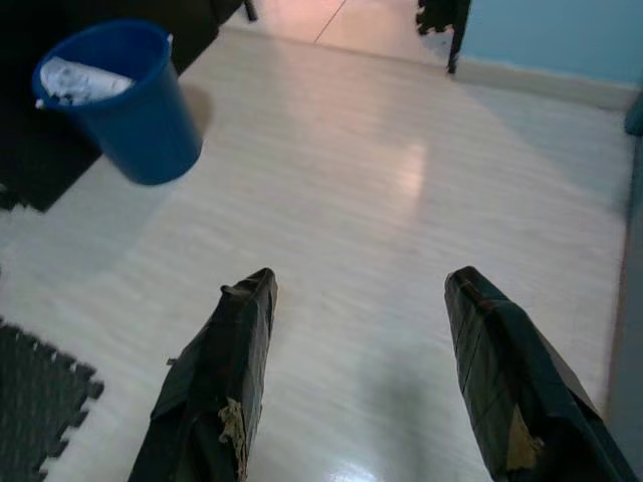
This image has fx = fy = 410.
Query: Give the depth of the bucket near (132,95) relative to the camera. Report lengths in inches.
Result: 32.0
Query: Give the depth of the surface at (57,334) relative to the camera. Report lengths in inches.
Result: 33.1
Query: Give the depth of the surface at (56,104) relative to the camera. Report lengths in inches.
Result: 32.1
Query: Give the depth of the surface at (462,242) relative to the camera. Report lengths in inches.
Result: 33.2
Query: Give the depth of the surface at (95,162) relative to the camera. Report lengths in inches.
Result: 42.5
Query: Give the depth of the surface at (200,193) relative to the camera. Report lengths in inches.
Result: 39.2
